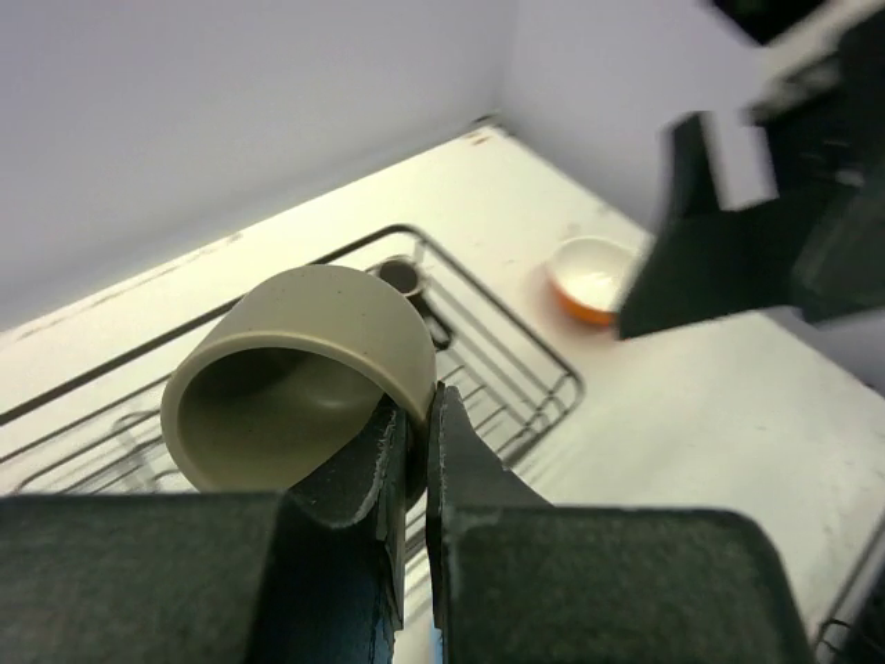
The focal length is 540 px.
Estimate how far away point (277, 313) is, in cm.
11.8
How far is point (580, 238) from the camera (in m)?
0.64
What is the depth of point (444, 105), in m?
0.81
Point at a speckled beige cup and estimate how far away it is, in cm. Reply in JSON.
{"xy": [286, 379], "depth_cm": 16.9}
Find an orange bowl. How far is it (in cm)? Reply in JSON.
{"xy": [588, 270], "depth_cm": 64.5}
